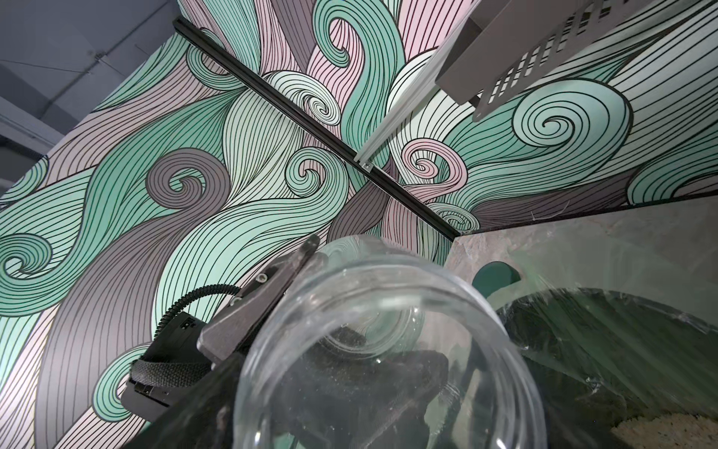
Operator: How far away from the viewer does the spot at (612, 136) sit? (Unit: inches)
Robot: 14.5
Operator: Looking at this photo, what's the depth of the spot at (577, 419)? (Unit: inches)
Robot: 2.5
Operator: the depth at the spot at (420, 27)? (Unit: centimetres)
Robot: 38.1
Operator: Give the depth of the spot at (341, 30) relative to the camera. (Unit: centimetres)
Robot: 45.4
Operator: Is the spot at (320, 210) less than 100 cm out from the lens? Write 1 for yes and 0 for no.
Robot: 1
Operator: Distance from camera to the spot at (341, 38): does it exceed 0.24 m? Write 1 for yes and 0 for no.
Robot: 1
